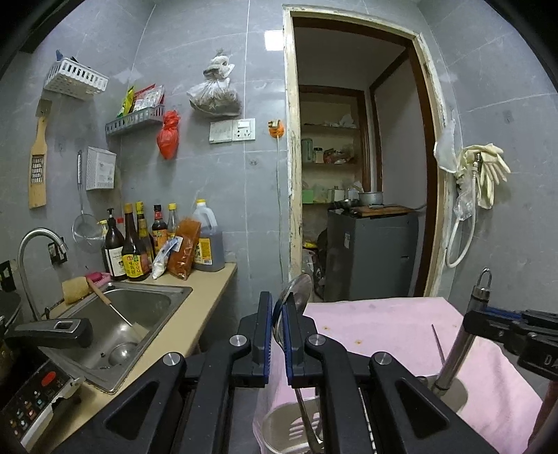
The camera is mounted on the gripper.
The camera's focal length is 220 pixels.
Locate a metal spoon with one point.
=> <302, 287>
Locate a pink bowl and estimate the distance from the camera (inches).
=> This photo doesn't show any pink bowl.
